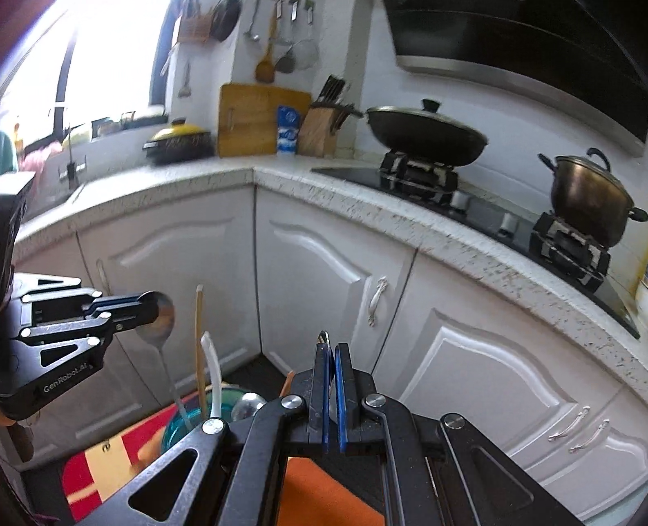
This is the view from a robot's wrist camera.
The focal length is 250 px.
Judging from the image, how far is the spot at x=258, y=354 from the spot at x=500, y=333, in mm? Tell me briefly. roughly 878 mm
Estimate depth: the spot at x=510, y=387. (Unit: mm) Tell me briefly. Somewhere near 291 mm.
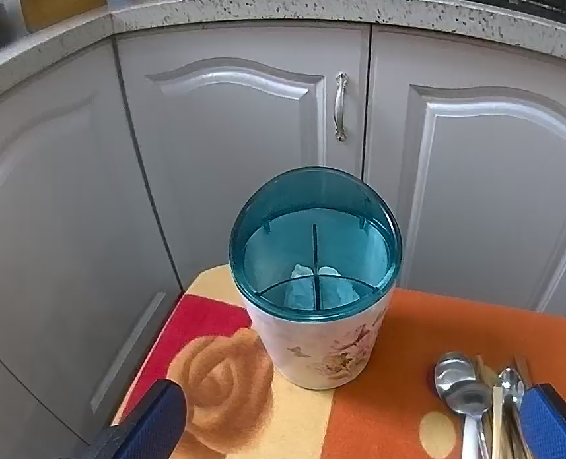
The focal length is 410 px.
Judging from the image, how far is the spot at x=143, y=217 from the floral utensil holder at x=321, y=321, in mm? Tell me briefly. roughly 698 mm
Estimate depth: the spot at x=228, y=278. (Unit: mm) Tell me briefly. Somewhere near 443 mm.
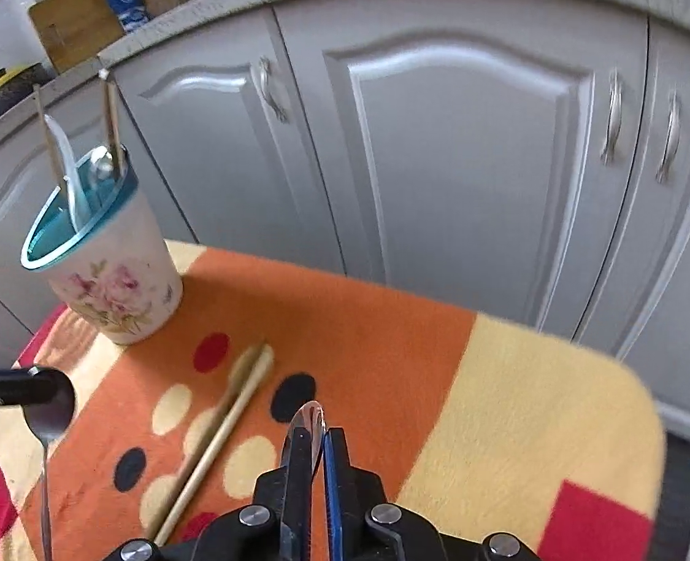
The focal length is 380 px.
Judging from the image, how far is the spot at x=383, y=207 from the cup at x=115, y=283, in mm? Tell me briefly. roughly 426 mm
Estimate depth: the cup at x=115, y=283. (Unit: mm) Tell me briefly. Somewhere near 248 mm.
